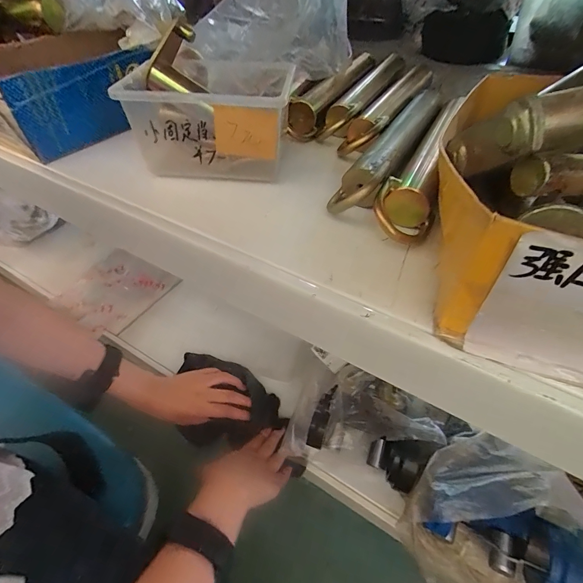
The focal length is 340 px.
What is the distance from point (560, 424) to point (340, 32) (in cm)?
38.9

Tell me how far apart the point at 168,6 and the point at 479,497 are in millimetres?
598

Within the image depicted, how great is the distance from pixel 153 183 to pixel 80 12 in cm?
23.3

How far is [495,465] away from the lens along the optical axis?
36.3 cm

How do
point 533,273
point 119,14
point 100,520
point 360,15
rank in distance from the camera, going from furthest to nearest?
point 360,15, point 100,520, point 119,14, point 533,273

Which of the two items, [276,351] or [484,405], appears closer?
[484,405]

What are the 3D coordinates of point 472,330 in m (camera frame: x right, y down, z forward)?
(0.091, 0.020, 0.172)

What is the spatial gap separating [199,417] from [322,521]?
456 millimetres

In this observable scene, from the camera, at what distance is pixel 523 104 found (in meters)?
0.142

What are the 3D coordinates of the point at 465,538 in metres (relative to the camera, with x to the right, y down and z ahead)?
(0.200, 0.283, 0.399)

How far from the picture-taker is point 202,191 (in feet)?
0.975

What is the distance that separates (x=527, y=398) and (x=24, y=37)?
1.703 ft

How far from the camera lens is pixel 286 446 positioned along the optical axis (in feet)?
1.490

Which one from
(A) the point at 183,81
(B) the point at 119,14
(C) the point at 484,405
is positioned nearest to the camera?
(C) the point at 484,405

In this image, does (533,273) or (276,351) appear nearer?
(533,273)

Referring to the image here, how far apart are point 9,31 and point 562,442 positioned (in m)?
0.554

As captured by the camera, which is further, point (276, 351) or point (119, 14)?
point (276, 351)

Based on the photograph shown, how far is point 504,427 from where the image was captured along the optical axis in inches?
7.22

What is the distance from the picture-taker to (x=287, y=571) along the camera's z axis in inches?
27.65

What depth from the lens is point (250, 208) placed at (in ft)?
0.986

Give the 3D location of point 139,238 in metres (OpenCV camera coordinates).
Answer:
(-0.122, -0.042, 0.272)

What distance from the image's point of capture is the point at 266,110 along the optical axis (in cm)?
23.8

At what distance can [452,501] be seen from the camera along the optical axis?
344mm
